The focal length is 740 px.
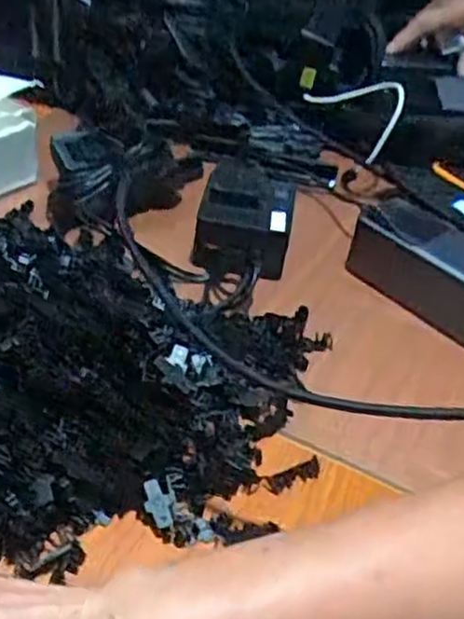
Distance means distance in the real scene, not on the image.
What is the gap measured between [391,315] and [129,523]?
26.3cm

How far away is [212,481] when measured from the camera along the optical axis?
41.5 centimetres

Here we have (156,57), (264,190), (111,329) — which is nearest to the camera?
(111,329)

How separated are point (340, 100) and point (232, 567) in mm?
553

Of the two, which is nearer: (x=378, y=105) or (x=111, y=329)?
(x=111, y=329)

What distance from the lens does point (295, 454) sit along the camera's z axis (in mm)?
440

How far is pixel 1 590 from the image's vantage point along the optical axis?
0.880ft

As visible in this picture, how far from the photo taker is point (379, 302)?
1.857 ft

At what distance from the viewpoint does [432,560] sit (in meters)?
0.29

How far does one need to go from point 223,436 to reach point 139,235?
223 millimetres

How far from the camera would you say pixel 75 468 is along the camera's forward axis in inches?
15.14

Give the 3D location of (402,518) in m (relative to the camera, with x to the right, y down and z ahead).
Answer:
(0.070, 0.086, 0.303)

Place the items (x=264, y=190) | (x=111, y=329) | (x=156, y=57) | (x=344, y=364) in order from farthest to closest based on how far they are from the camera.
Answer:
(x=156, y=57)
(x=264, y=190)
(x=344, y=364)
(x=111, y=329)

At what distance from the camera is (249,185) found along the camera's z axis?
597mm

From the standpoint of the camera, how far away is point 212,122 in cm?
74.2

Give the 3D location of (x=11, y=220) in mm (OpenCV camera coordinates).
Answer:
(-179, -72, 597)

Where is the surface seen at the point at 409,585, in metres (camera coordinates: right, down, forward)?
(0.069, 0.107, 0.284)

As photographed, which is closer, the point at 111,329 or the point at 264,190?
the point at 111,329

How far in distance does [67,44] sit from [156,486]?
1.668ft

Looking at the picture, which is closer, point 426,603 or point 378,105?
point 426,603

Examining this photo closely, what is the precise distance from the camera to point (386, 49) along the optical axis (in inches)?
32.55

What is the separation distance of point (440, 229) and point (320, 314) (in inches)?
4.62

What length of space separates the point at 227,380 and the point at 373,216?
7.70 inches
